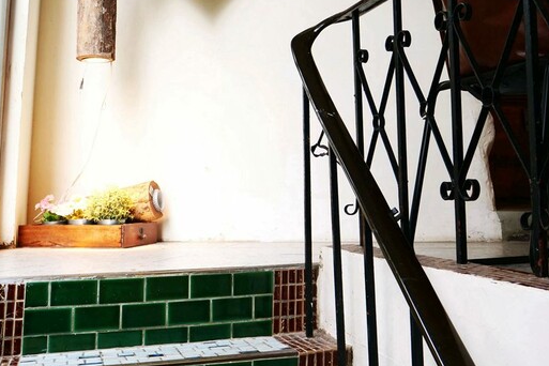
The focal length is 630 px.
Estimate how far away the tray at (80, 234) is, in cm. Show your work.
Edges: (17, 236), (161, 235)
Real size ~ 52.5 cm
Size in pixels = sqrt((161 - 17)**2 + (236 - 235)**2) = 144 px
Distance = focal length * real size / size in pixels = 630 * 52.5 / 144 = 229.7 cm
